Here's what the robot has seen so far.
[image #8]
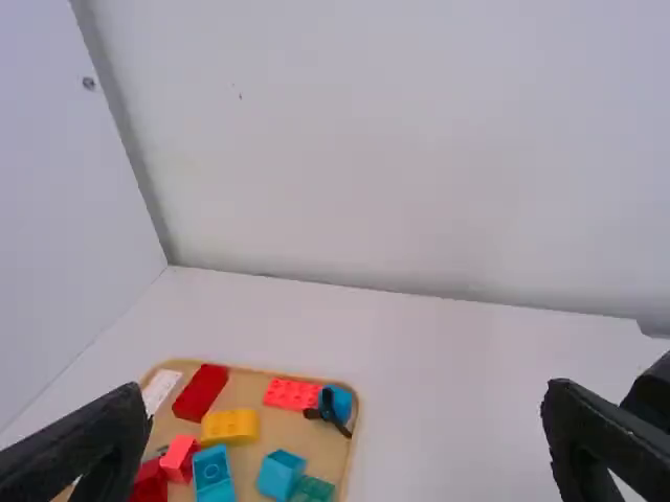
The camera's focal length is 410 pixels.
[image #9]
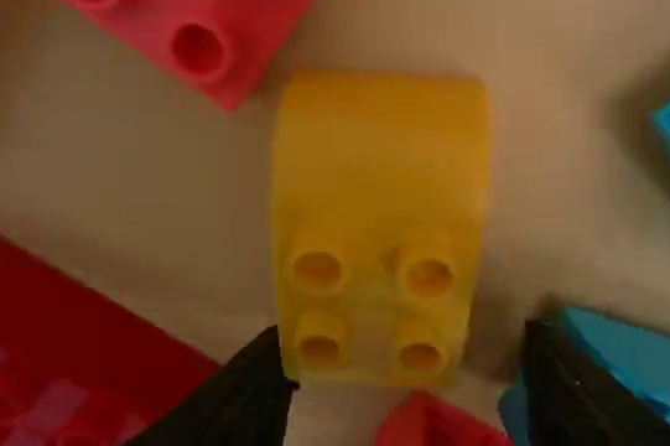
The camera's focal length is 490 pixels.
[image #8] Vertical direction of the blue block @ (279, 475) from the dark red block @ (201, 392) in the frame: down
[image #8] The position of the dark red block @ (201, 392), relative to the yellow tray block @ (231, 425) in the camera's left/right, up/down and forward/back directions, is 44 millimeters to the left, 21 millimeters up and 39 millimeters forward.
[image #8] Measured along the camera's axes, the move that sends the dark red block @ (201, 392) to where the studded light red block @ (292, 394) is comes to 103 millimeters to the right, 2 millimeters down and 0 millimeters back.
